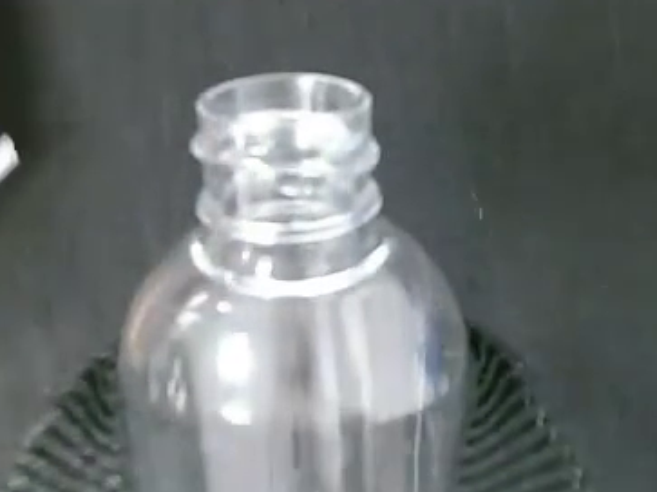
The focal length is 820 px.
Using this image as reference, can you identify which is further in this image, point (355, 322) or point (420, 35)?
point (420, 35)

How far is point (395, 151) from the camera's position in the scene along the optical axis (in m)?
0.192

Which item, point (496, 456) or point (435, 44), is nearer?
point (496, 456)

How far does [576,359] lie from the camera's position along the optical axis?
0.198 metres

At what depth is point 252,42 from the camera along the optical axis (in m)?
0.191

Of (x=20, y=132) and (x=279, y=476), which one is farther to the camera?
(x=20, y=132)

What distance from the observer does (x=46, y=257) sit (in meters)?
0.200

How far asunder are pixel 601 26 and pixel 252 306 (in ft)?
0.398

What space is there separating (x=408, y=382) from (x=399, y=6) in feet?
0.350

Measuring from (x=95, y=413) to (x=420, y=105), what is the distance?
112 mm

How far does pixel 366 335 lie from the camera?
0.371 feet

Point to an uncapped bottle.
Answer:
(285, 257)

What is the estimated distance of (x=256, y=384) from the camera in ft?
0.355

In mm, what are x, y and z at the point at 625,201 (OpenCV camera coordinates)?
(70, -10, 193)

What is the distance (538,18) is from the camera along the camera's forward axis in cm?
18.9

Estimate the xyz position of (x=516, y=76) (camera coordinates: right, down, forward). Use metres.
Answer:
(0.044, -0.039, 0.191)

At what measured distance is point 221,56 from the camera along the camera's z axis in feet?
0.629

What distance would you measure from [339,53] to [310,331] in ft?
0.322
